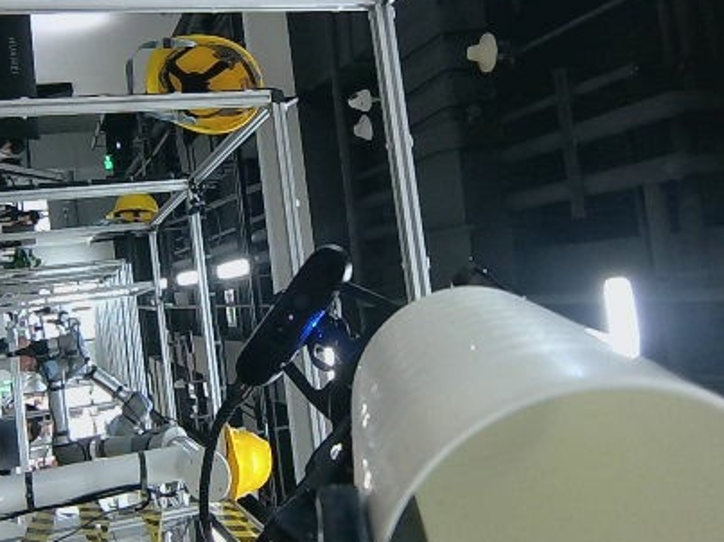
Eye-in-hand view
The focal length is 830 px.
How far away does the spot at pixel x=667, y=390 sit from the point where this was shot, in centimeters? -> Approximately 13.8 centimeters
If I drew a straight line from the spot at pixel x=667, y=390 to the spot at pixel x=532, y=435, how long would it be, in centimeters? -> Approximately 7.2 centimeters
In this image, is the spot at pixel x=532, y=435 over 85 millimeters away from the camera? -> Yep
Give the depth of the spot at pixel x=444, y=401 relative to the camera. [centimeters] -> Approximately 14.4 centimeters
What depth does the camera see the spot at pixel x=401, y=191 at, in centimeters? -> Approximately 133.0 centimeters
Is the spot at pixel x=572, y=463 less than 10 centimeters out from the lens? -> Nope
